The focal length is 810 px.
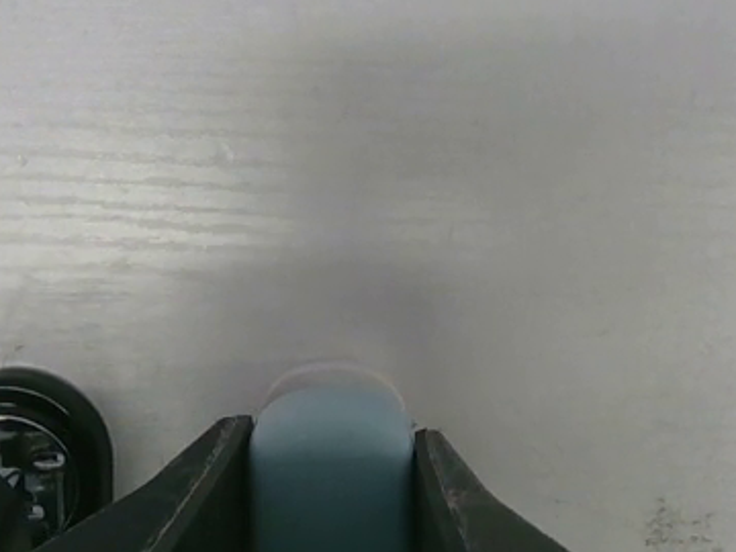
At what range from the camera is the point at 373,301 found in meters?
0.164

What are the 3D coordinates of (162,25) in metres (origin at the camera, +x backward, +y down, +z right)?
(-0.156, -0.047, -0.039)

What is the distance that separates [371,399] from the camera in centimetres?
12.6

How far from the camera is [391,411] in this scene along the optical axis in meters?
0.126

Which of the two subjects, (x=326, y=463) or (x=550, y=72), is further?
(x=550, y=72)

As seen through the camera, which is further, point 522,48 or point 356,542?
point 522,48

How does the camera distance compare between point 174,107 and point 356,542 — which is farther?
point 174,107

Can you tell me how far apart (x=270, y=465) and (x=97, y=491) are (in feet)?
0.180

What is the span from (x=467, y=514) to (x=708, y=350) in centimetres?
9.5

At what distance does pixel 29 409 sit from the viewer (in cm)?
15.3

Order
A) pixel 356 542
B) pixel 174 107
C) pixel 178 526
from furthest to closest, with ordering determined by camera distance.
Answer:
pixel 174 107 → pixel 356 542 → pixel 178 526

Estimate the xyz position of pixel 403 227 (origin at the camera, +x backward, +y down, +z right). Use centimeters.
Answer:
(-16.3, -0.9, 0.7)

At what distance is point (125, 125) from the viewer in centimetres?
15.8

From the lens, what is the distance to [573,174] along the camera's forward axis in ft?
0.539

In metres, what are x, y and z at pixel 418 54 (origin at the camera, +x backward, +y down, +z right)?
(-0.160, -0.043, 0.010)

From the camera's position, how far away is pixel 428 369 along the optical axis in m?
0.166

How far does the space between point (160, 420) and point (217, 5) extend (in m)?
0.082

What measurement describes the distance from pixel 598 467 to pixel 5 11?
15.0cm

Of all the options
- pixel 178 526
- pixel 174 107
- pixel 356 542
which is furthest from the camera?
pixel 174 107

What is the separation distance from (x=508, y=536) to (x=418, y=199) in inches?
3.38

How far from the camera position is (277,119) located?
0.524 ft

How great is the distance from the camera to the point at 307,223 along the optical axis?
0.162m

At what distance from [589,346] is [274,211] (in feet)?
0.232
